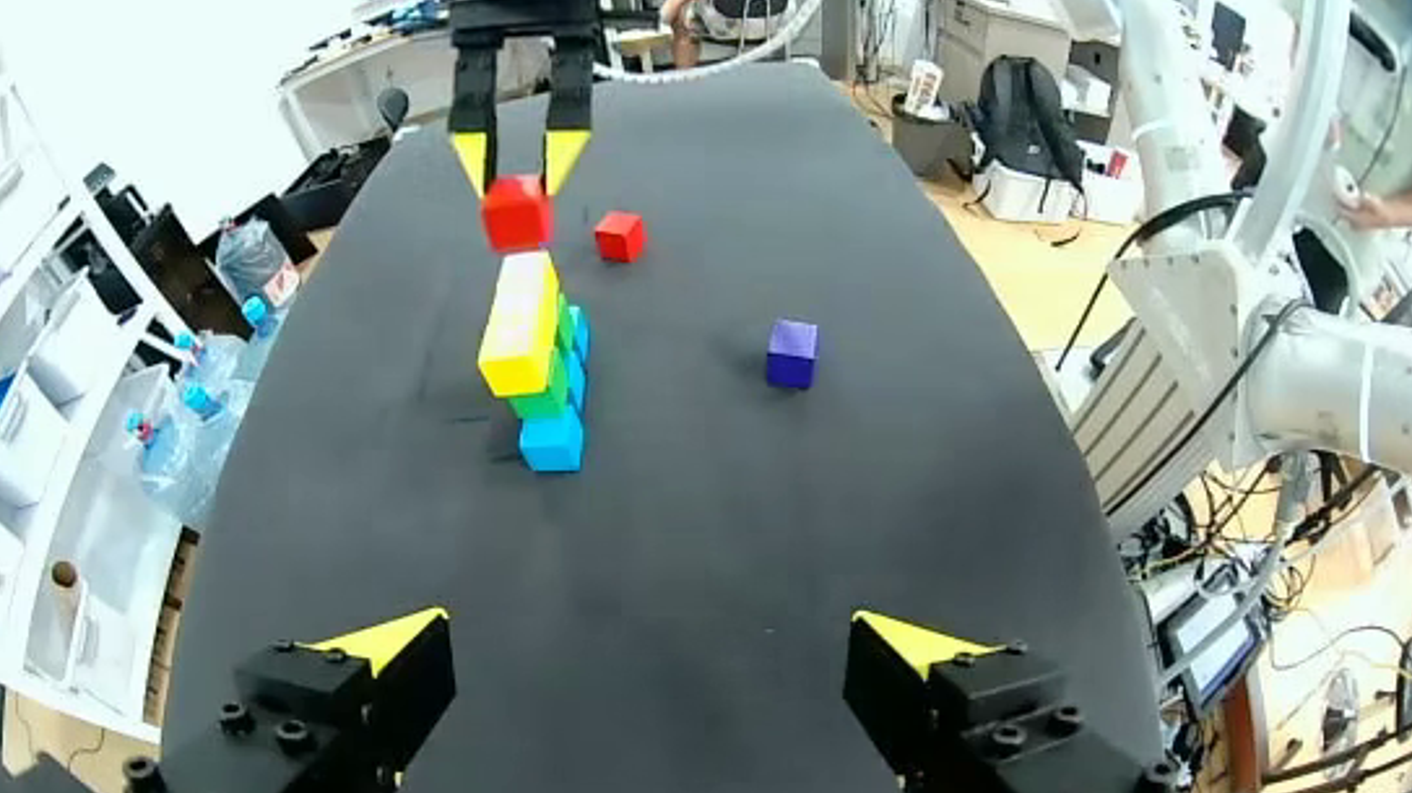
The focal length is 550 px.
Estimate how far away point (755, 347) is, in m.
0.377
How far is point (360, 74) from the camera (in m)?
2.515
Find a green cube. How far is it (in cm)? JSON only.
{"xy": [531, 406], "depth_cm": 31.5}
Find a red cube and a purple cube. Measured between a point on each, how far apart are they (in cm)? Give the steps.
Red cube: at (513, 206), depth ≈ 25.4 cm
Purple cube: at (791, 354), depth ≈ 33.0 cm
Gap in the image plane ≈ 17.0 cm
Depth gap = 33.0 − 25.4 = 7.6 cm
Total distance = √(gap in the image plane² + depth gap²) = √(17.0² + 7.6²) = 18.6 cm
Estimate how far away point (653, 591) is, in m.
0.287
